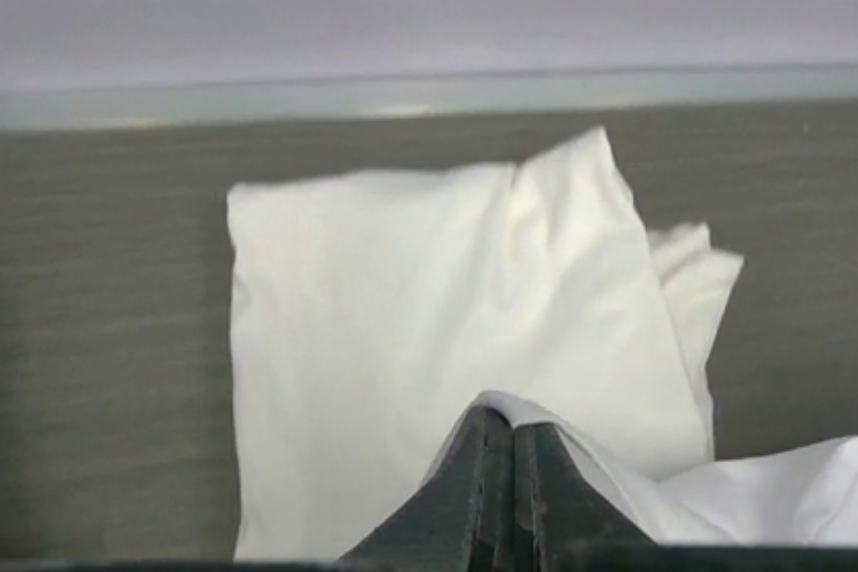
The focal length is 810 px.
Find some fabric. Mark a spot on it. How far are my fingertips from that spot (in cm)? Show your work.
Where the fingertips would meet: pixel (511, 431), depth ≈ 14.9 cm
Fabric: pixel (397, 297), depth ≈ 37.5 cm
Ahead = object depth - fingertip depth = 37.5 - 14.9 = 22.6 cm
Right of the fingertips ≈ -5.8 cm
Down from the fingertips ≈ -3.5 cm
Total distance = √(ahead² + right² + down²) = √(22.6² + (-5.8)² + (-3.5)²) = 23.6 cm
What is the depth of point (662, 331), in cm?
38.3
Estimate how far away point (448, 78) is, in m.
0.469
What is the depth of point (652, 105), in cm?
48.0
